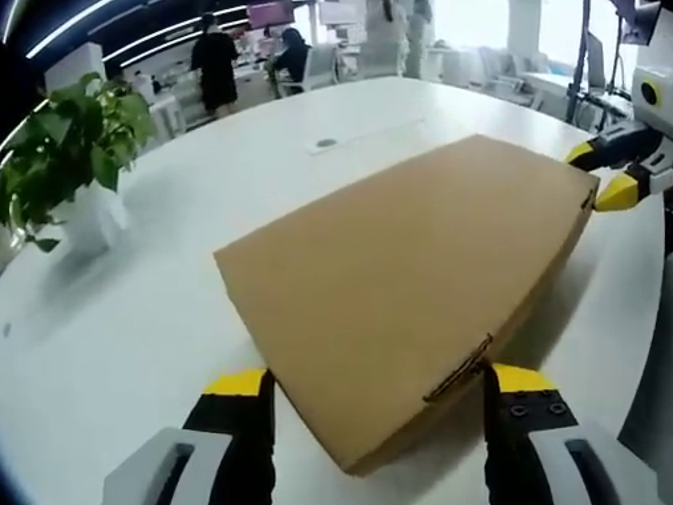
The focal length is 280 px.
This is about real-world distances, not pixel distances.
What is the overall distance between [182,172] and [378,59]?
280.6cm

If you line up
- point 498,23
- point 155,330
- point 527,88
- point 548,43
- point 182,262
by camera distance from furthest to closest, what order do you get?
1. point 498,23
2. point 548,43
3. point 527,88
4. point 182,262
5. point 155,330

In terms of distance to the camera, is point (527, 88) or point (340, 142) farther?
point (527, 88)

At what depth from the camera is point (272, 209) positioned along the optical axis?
1.235 feet

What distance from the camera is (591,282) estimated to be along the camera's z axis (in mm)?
206

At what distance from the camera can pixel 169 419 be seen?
180 millimetres

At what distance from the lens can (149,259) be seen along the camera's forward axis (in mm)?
340

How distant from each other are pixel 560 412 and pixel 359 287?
99 mm

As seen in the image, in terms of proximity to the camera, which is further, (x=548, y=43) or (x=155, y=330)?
(x=548, y=43)

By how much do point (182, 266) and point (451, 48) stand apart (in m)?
5.086

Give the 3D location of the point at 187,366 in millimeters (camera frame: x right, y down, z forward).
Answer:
(-141, 103, 218)

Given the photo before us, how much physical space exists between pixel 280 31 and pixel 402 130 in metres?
3.133

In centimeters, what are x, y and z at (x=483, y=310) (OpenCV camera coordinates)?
(6.1, 2.5, 10.4)

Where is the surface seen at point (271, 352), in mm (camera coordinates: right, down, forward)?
(-29, 42, 112)

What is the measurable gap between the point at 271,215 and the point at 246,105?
281.8cm

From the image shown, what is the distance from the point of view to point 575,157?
0.191 m

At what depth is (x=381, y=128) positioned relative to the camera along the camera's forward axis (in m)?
0.557

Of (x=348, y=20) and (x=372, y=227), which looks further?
(x=348, y=20)

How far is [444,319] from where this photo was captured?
0.106 metres

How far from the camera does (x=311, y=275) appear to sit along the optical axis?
0.141m

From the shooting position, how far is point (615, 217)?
0.872 ft

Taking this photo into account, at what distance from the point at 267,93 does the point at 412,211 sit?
3.103 metres

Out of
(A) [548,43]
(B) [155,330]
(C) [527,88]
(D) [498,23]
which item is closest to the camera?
(B) [155,330]
